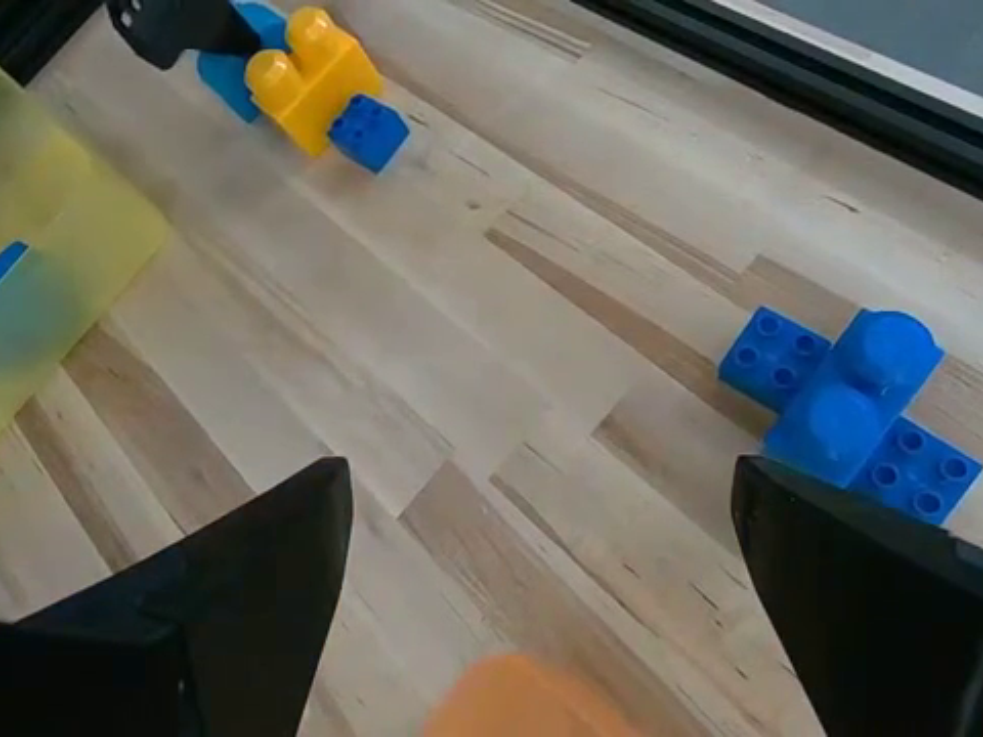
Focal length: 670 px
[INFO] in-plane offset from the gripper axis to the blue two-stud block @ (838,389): 11.0 cm to the right; 3.0 cm down.
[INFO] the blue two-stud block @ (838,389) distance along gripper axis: 11.4 cm.
